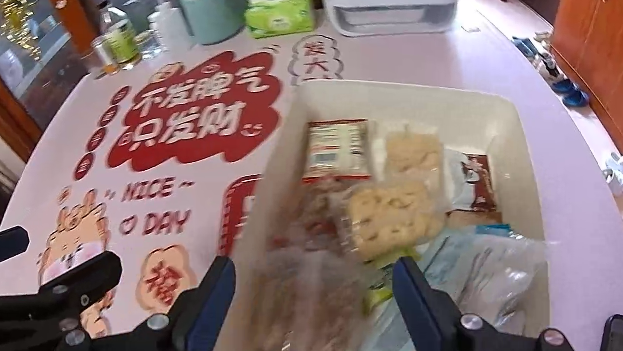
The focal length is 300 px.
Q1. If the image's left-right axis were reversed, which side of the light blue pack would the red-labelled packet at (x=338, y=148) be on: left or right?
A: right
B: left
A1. A: right

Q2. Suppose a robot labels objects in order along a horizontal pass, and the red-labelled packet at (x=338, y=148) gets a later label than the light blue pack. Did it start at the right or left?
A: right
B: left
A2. A: right

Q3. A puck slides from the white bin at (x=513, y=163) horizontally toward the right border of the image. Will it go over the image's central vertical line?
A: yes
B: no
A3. B: no

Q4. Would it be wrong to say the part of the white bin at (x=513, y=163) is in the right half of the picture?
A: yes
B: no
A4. B: no

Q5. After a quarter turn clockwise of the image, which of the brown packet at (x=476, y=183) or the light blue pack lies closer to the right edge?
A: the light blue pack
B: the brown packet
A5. B: the brown packet

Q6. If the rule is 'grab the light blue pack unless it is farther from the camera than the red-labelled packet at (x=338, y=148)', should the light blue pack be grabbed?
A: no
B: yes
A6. B: yes

